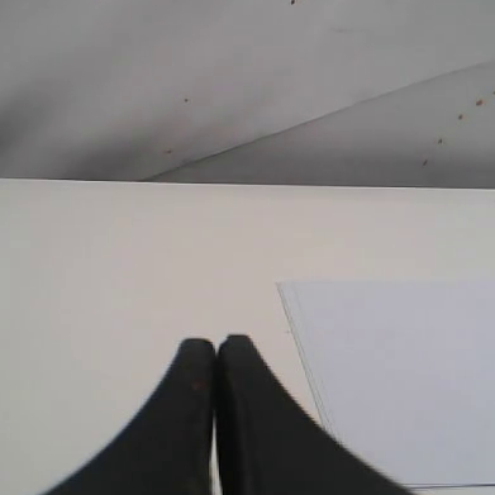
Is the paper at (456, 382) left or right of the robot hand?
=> right
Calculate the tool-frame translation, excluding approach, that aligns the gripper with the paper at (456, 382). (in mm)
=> right by 170 / down by 175
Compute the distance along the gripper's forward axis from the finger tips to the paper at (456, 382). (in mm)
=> 275
